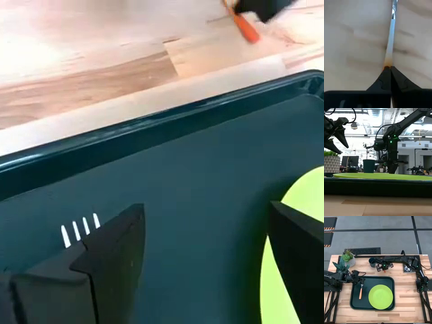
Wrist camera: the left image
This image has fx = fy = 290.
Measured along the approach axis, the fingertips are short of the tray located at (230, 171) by 14.9 cm.
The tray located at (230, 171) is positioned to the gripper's right.
